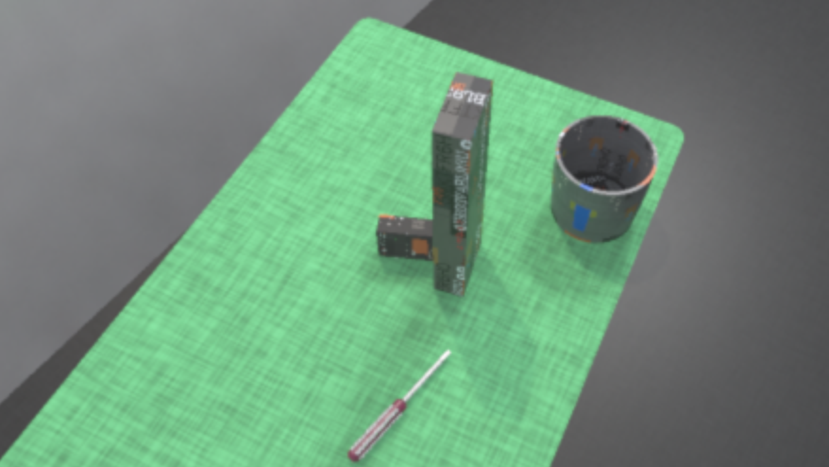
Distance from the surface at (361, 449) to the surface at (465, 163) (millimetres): 249
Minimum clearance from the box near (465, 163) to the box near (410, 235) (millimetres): 8
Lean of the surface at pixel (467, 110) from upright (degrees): 89
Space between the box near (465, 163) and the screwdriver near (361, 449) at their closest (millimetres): 58
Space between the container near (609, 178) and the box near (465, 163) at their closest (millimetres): 74
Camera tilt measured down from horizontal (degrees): 56
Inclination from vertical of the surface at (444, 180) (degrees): 0
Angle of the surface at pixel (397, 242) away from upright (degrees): 1
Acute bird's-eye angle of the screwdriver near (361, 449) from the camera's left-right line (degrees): 48
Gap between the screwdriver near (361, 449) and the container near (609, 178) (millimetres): 171
